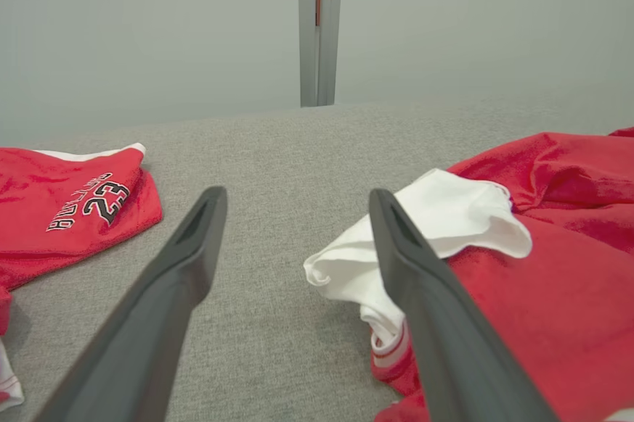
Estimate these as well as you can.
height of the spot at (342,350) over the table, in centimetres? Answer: 0.0
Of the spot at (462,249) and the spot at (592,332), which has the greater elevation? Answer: spot at (462,249)
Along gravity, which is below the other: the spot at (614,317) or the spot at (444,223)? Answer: spot at (614,317)
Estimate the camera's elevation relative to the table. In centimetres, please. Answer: 18.6
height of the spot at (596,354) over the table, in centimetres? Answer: 2.8
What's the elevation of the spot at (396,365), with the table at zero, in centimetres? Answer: 1.9
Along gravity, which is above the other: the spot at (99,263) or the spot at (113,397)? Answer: spot at (113,397)
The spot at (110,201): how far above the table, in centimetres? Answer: 1.7
